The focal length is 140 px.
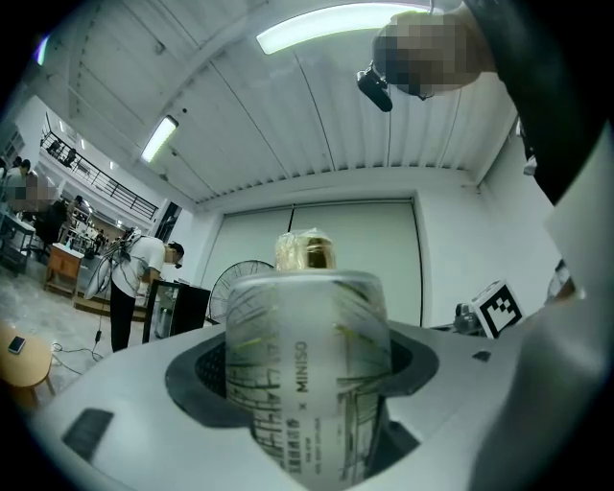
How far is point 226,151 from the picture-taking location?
5.823ft

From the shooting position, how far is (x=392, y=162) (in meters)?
1.605

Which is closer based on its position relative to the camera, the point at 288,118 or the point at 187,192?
the point at 288,118

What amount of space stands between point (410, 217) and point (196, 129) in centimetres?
314.1

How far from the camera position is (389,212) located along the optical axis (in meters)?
1.747

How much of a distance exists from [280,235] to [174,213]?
5.826 meters

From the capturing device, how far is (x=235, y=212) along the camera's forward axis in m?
2.889

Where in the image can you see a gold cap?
(305, 252)

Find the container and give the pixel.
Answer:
[307,379]

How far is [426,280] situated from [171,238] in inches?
233.94

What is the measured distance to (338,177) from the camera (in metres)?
1.907

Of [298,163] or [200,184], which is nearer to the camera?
[298,163]

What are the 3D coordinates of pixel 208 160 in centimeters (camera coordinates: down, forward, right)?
(-144.7, 194.7, -163.5)

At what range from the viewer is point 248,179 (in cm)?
236.2

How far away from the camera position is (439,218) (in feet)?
4.237

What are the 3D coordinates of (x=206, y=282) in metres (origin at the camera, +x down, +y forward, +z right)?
(0.705, 2.480, -1.954)

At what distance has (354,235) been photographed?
1815 mm

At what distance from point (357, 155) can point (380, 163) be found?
0.340m

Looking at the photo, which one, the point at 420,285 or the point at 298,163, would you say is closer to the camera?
the point at 420,285
